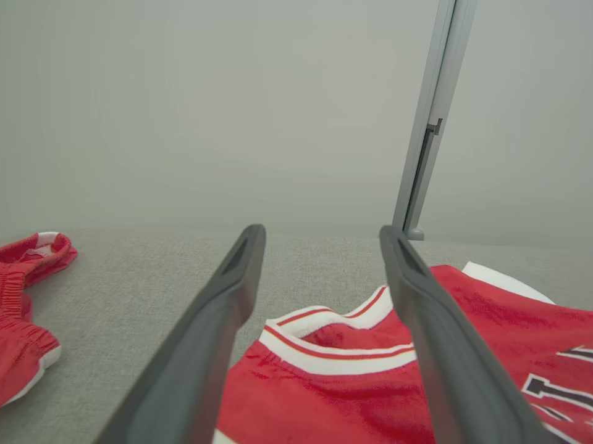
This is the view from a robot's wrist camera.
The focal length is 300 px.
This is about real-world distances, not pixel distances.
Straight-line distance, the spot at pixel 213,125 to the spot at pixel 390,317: 52.1 centimeters.
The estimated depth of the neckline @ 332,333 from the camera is 23.5 centimeters.
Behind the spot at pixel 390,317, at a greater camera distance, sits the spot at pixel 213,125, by 36.7 centimeters.
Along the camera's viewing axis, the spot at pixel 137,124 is 62.9 centimeters out.
